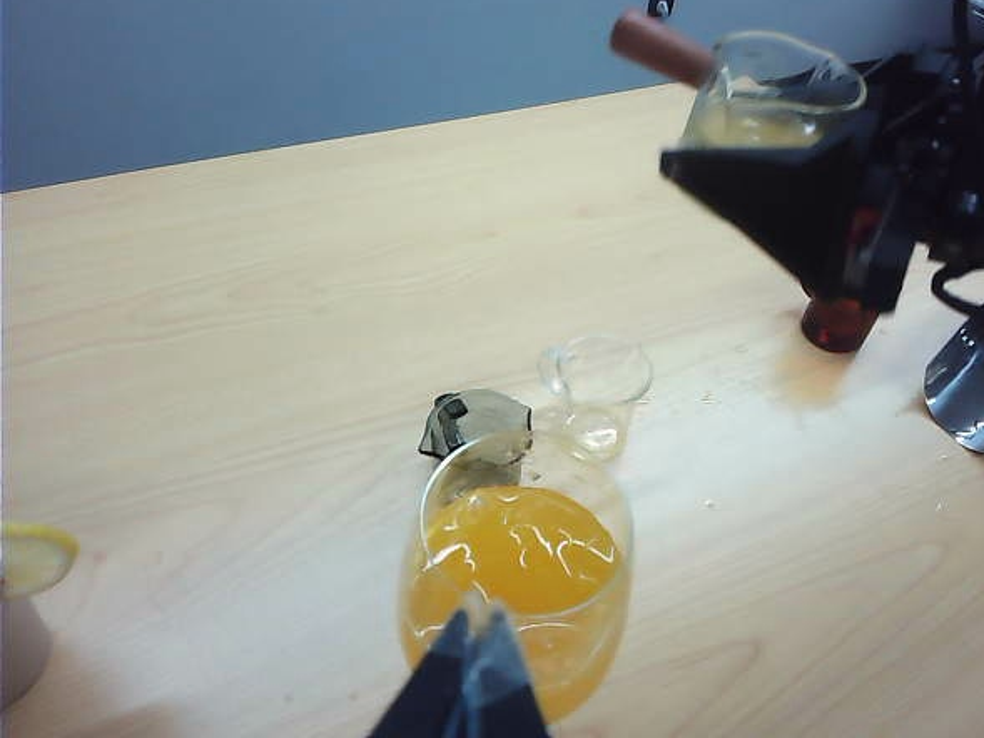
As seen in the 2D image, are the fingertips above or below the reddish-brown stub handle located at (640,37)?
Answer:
In the 2D image, the fingertips are below the reddish-brown stub handle located at (640,37).
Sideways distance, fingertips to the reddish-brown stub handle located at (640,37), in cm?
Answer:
Estimate: 4.5 cm right.
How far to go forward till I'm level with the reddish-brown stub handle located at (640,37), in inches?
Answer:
I'd say 10.8 in.
